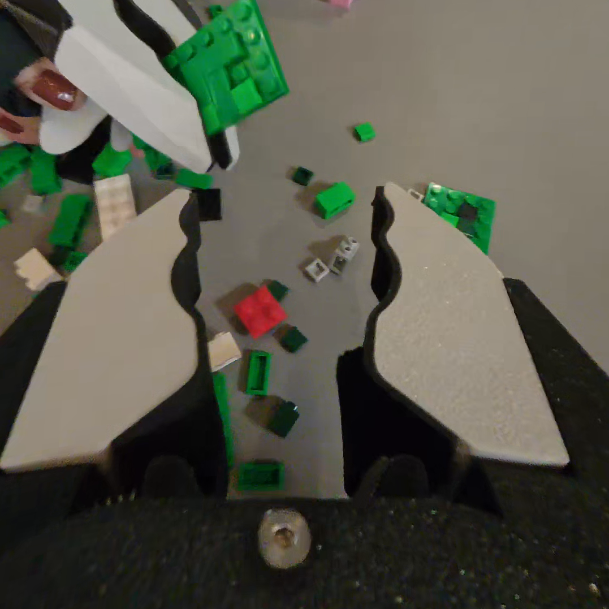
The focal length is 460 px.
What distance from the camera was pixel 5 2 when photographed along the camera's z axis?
0.123m

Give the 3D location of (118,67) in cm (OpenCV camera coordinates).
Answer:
(-5.6, -7.1, 12.3)

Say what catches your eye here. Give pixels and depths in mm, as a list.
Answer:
- grey table (483,45): 248 mm
- red brick (259,310): 189 mm
- bright green brick (335,199): 204 mm

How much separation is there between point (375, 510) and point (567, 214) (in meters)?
0.207

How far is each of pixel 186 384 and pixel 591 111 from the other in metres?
0.263

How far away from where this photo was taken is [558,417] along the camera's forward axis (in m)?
0.071

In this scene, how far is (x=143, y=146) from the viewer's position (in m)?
0.155

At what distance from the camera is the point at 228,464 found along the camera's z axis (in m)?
0.176

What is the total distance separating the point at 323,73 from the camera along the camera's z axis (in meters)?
0.237

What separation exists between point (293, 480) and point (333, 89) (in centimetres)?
18.9

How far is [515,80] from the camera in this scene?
0.789ft

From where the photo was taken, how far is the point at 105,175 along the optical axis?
8.29 inches

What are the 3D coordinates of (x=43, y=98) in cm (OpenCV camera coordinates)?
(-8.8, -6.9, 14.0)

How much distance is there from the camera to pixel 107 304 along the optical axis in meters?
0.086
